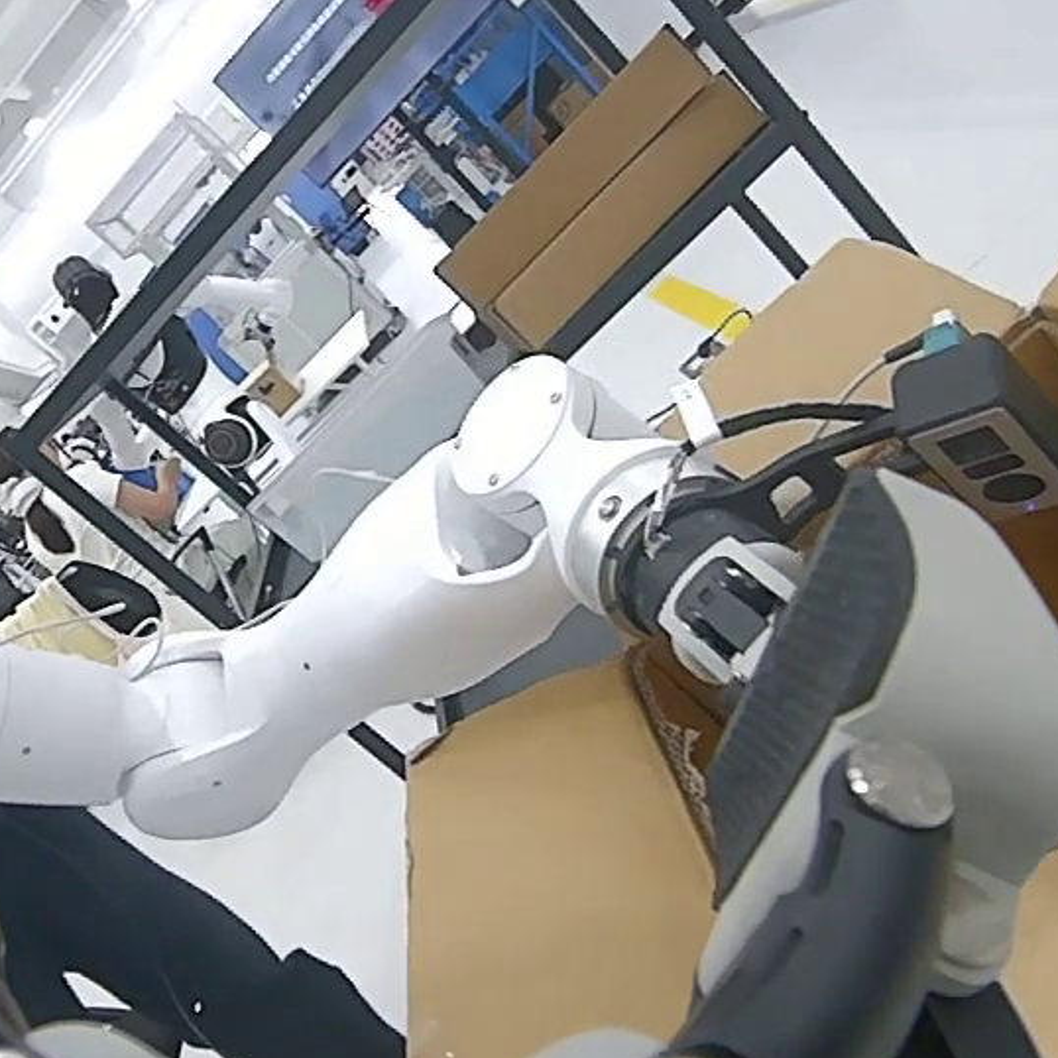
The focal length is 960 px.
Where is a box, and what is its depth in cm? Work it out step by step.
Pixel: (701, 138)
Edge pixels: (508, 330), (744, 94)
Size in the image = sqrt((744 - 508)^2 + (330 - 94)^2) = 334 px
Physical size ≈ 30.5 cm
Distance = focal length * physical size / size in the image = 960 * 30.5 / 334 = 87.7 cm
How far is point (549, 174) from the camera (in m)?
0.900
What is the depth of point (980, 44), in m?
1.990
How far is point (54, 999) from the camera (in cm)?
93.4
